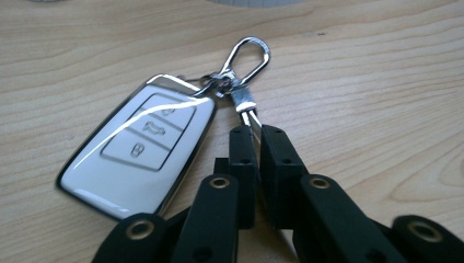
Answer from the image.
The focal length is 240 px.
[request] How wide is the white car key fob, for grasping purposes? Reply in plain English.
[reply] Somewhere near 42 mm.
